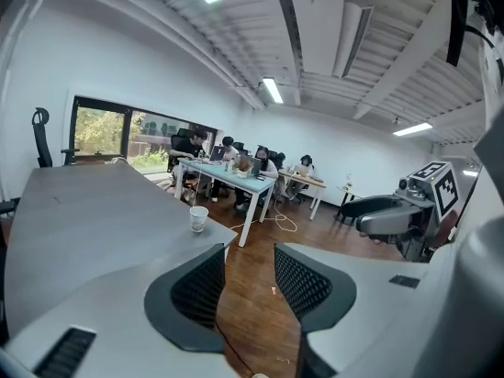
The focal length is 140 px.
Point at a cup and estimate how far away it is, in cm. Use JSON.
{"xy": [198, 218], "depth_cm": 51.3}
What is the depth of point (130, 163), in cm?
206.4
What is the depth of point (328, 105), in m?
3.88
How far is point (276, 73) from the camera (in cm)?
297.2
